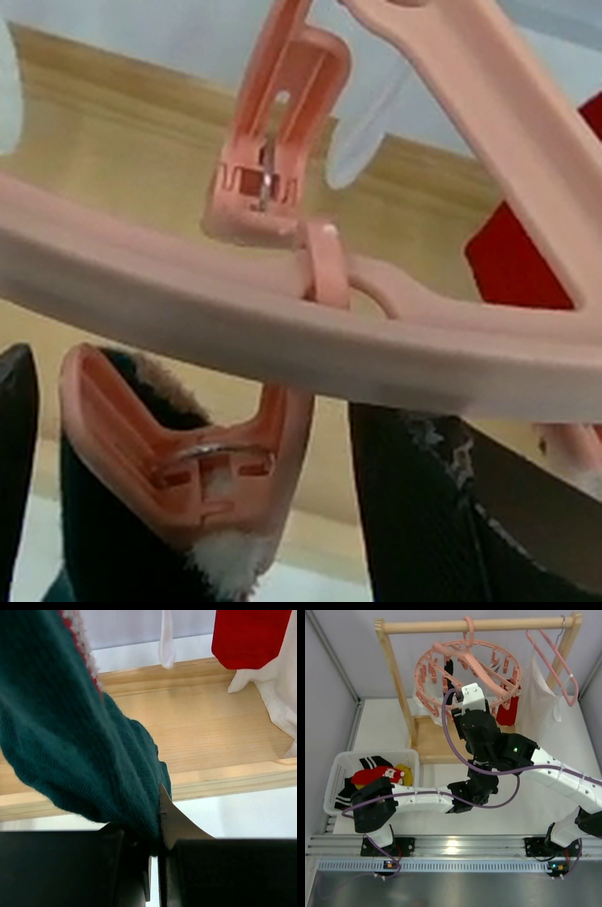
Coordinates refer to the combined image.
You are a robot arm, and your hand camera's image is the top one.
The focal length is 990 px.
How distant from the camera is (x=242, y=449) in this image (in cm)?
13.7

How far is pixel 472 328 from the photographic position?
0.340 ft

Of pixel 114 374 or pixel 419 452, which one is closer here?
pixel 419 452

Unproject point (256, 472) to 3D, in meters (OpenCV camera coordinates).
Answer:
(-0.007, 0.023, 0.138)

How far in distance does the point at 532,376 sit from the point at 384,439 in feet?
0.075

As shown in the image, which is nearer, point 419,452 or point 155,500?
point 419,452

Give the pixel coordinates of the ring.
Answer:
(38,258)

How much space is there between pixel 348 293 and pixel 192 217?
0.470 m

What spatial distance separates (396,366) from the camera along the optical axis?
10.2 cm

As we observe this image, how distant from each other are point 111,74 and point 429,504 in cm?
48.2

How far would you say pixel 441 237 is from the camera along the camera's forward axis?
599 millimetres

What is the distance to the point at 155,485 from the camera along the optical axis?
141 mm

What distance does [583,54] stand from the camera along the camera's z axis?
692mm

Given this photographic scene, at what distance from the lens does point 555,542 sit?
0.270 feet

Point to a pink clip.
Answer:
(177, 460)

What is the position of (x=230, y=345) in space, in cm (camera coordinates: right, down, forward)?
(-0.7, 0.4, 10.1)

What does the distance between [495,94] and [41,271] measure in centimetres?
5.5

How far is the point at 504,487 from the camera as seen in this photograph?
9.6 cm

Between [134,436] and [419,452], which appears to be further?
[134,436]
